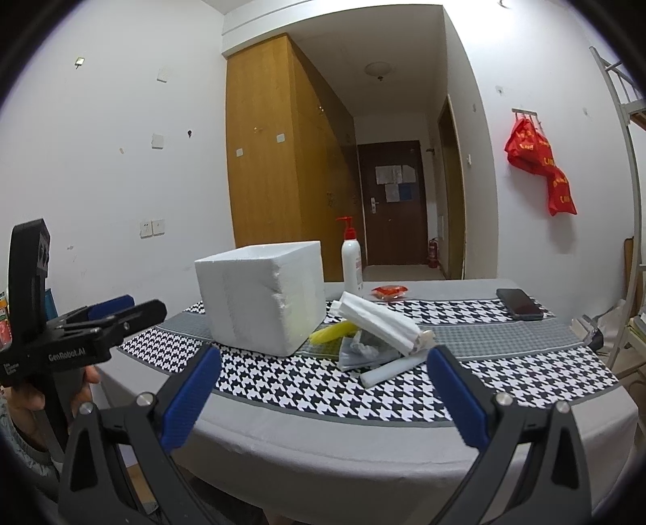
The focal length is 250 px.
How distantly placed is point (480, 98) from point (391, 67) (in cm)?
149.3

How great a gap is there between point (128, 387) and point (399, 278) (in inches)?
130.27

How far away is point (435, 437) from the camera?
18.9 centimetres

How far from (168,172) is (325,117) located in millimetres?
1703

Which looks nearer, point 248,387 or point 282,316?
point 248,387

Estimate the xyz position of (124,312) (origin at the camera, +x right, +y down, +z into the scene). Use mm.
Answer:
(-138, 26, 129)

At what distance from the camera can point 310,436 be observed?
21.8cm

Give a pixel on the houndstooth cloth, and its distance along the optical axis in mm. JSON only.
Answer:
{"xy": [323, 393], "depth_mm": 286}

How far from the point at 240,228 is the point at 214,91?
118.7 centimetres

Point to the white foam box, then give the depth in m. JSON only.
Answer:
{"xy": [263, 297], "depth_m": 0.356}

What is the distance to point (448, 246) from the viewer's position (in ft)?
8.857

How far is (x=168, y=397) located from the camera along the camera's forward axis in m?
0.066

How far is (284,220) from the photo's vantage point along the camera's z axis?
1690 mm

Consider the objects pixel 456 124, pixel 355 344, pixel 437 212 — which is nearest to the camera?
pixel 355 344

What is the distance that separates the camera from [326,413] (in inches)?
9.88

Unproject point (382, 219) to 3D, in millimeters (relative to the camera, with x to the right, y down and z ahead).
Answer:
(972, -906, 3908)

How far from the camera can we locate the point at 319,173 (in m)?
1.992

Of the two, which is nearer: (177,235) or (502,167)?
(502,167)

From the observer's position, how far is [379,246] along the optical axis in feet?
13.263
